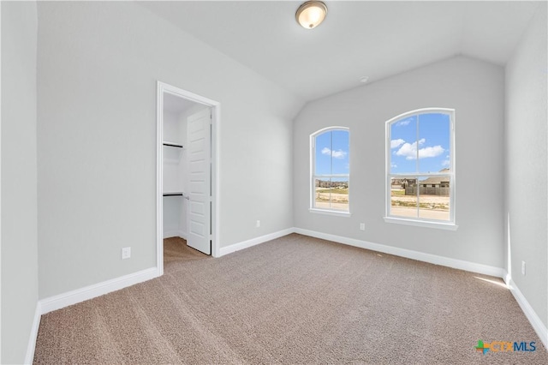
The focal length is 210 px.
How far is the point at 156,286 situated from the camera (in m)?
2.30

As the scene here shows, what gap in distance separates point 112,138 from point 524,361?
3.78m

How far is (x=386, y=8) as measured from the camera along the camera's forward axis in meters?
2.08

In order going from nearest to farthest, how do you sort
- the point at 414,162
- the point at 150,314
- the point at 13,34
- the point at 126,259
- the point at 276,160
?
1. the point at 13,34
2. the point at 150,314
3. the point at 126,259
4. the point at 414,162
5. the point at 276,160

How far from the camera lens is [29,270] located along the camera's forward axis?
4.76 ft

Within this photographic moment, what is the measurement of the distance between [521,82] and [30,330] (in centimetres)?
452

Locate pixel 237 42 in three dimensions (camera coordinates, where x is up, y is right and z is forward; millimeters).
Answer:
(1722, -448, 2604)

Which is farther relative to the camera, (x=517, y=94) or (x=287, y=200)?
(x=287, y=200)

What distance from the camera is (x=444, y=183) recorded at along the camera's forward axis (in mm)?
3025

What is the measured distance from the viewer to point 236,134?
3441 millimetres

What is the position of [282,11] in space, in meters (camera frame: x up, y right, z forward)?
(1.73, 0.09, 2.14)

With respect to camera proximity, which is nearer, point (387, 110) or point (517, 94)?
point (517, 94)

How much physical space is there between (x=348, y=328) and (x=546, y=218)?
1.69m

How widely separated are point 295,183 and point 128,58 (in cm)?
343

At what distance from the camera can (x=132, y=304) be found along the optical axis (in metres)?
1.97

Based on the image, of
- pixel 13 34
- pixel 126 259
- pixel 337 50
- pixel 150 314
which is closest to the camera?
pixel 13 34

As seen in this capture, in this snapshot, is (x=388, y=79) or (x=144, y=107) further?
(x=388, y=79)

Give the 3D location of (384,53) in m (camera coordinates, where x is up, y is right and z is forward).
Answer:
(1.69, 1.44, 2.78)

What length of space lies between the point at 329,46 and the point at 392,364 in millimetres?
3159

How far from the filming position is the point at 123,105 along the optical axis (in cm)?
224

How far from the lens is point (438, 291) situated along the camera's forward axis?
2.23 m

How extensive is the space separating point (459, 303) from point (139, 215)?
11.1 ft

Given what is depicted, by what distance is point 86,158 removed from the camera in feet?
6.64
